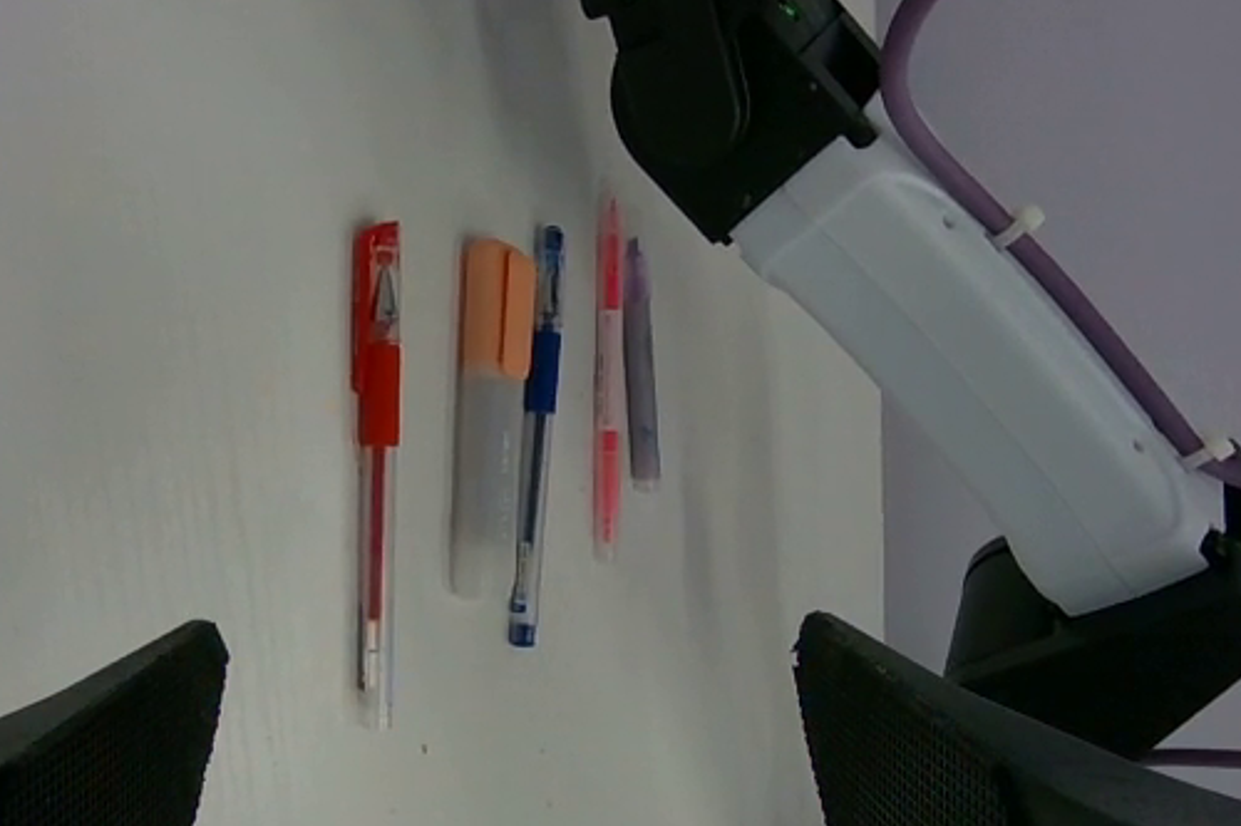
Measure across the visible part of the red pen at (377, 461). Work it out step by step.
Actual span ≈ 14.6 cm
Edge pixels: (377, 224), (377, 725)
Span in the image = 725 - 224 = 501 px
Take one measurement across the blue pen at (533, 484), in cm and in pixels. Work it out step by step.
Actual span ≈ 15.3 cm
Edge pixels: (521, 646), (553, 226)
Span in the image = √((553 - 521)² + (646 - 226)²) = 421 px
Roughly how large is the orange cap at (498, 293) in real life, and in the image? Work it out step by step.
Actual span ≈ 4.2 cm
Edge pixels: (495, 370), (501, 241)
Span in the image = √((501 - 495)² + (370 - 241)²) = 129 px
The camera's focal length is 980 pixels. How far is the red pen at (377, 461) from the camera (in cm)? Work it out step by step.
Depth = focal length · actual span / span in the image = 980 · 14.6 / 501 = 28.6 cm
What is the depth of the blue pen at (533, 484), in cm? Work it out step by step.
Depth = focal length · actual span / span in the image = 980 · 15.3 / 421 = 35.6 cm
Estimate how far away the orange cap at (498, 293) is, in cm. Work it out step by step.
Depth = focal length · actual span / span in the image = 980 · 4.2 / 129 = 31.9 cm
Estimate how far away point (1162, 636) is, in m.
0.315
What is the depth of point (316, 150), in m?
0.267
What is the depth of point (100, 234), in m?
0.214
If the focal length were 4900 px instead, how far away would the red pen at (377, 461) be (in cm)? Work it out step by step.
Depth = focal length · actual span / span in the image = 4900 · 14.6 / 501 = 142.8 cm
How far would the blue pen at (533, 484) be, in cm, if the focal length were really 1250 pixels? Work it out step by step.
Depth = focal length · actual span / span in the image = 1250 · 15.3 / 421 = 45.4 cm
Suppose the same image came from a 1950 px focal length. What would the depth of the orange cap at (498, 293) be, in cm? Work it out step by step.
Depth = focal length · actual span / span in the image = 1950 · 4.2 / 129 = 63.5 cm
